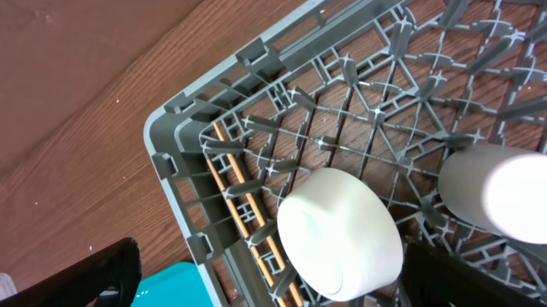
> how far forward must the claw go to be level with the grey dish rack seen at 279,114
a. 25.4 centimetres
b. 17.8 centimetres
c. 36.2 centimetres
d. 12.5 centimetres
a.
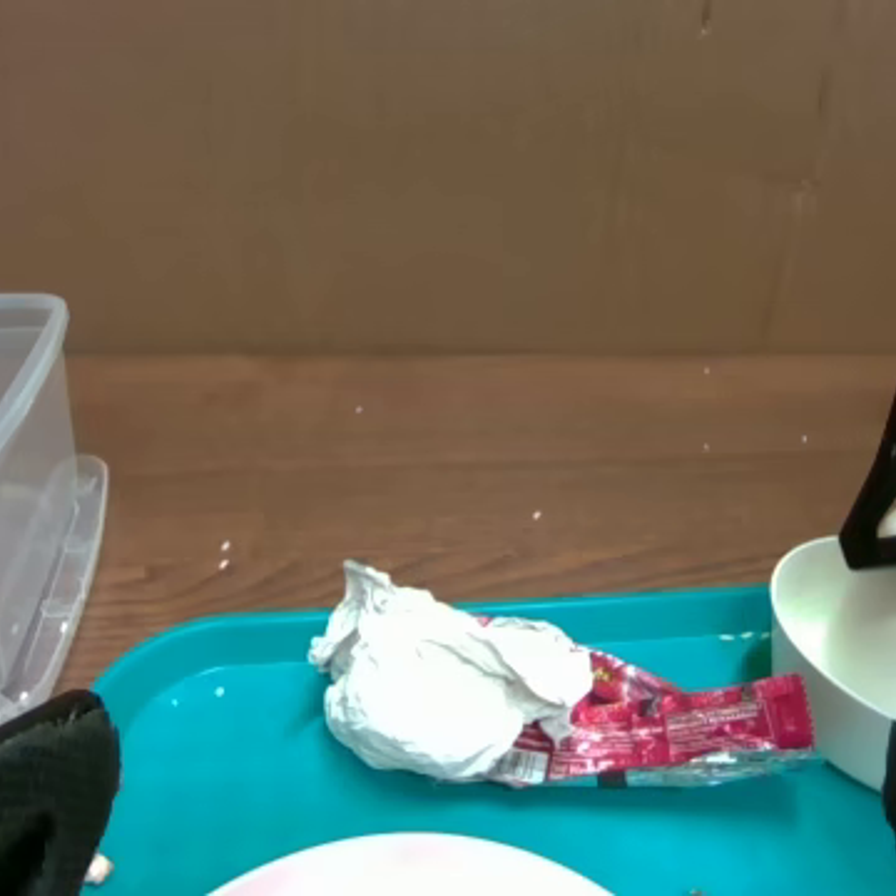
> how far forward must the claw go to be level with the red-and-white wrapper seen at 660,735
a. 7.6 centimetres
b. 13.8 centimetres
b.
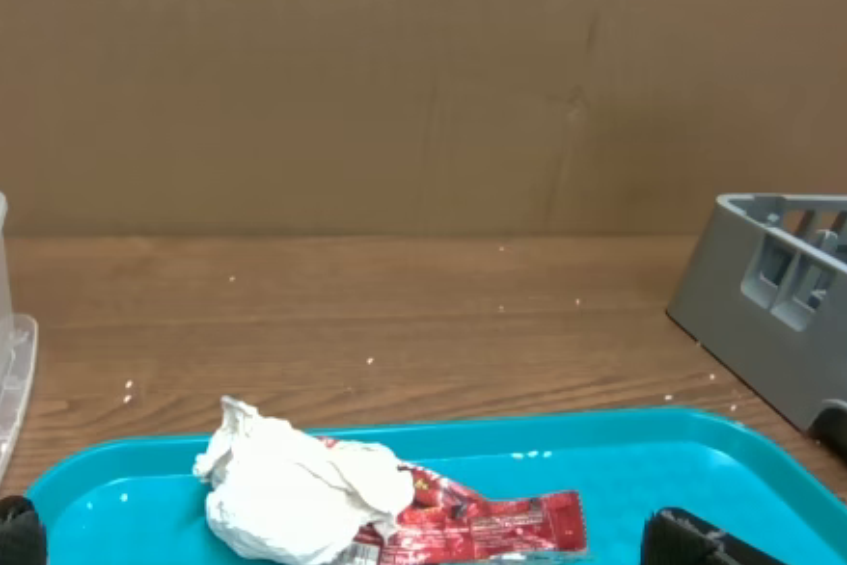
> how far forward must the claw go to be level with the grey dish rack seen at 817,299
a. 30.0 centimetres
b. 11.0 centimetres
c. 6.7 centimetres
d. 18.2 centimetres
a.
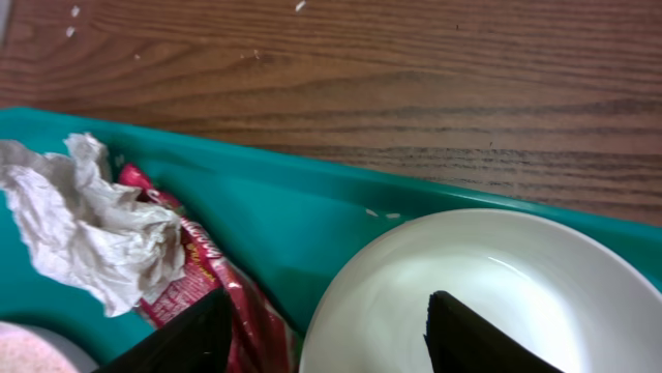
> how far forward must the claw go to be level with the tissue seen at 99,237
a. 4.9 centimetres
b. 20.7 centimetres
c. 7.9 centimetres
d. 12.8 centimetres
a.
